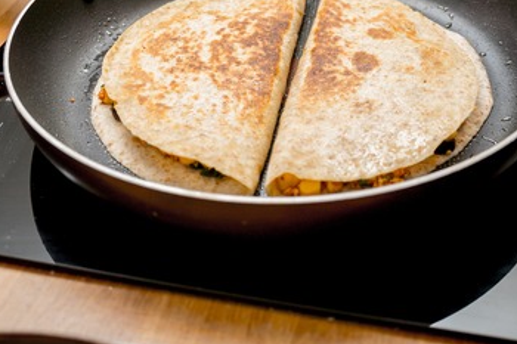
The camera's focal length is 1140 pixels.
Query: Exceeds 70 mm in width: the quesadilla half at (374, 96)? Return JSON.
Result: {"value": true}
